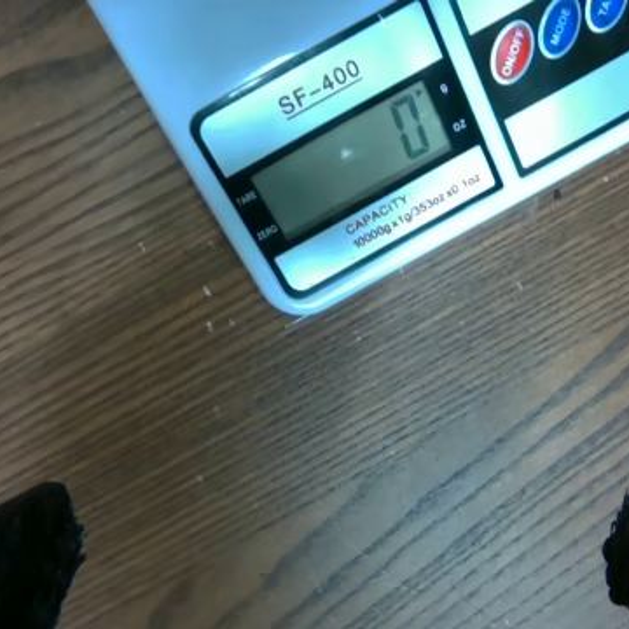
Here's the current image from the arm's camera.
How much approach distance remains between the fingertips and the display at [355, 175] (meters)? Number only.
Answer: 0.082
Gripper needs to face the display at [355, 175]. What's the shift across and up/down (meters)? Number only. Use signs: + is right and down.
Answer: +0.000, -0.039
